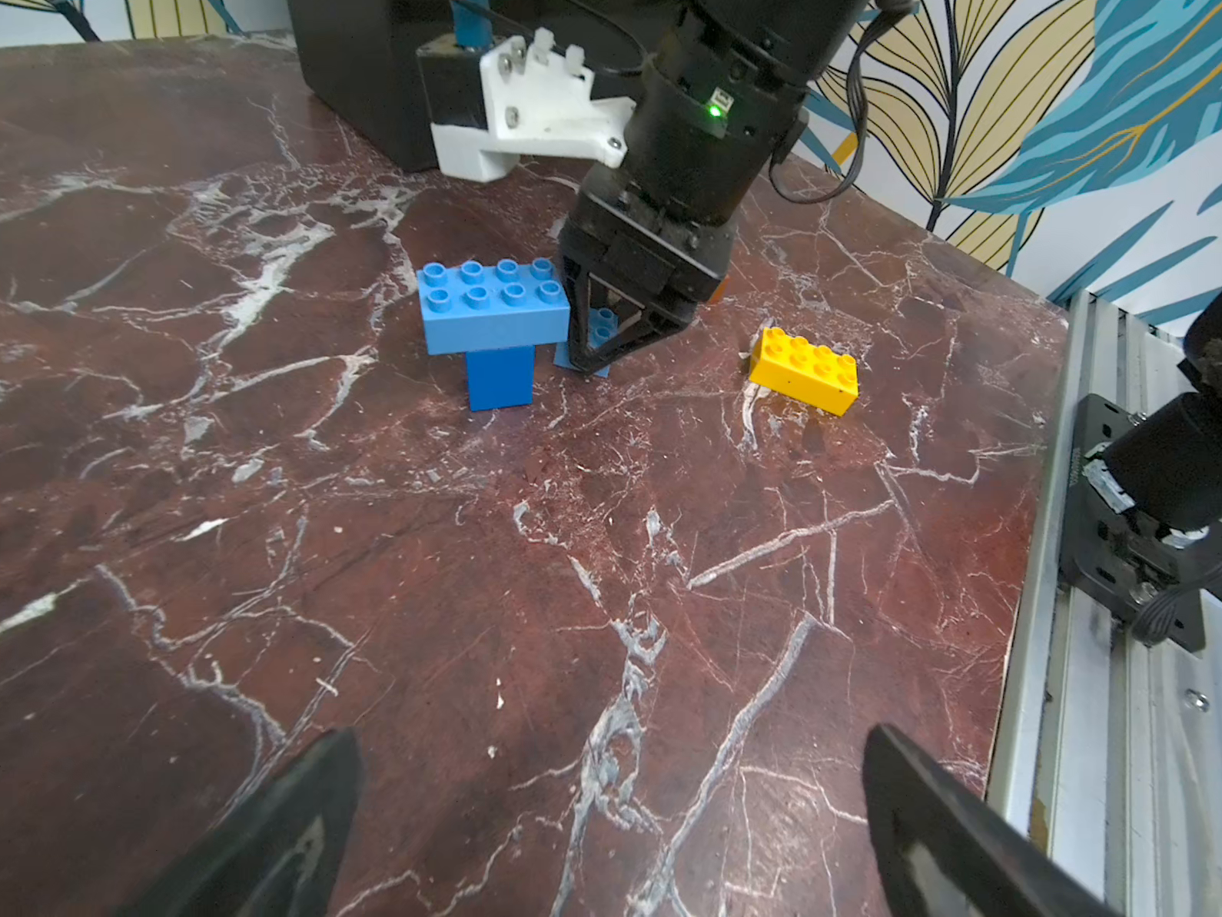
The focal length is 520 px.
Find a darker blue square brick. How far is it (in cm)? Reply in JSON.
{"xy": [502, 377], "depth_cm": 25.7}
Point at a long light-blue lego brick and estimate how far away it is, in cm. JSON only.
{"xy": [492, 310], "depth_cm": 22.4}
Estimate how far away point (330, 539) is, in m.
0.210
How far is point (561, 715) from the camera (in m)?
0.192
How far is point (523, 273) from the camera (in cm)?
24.1
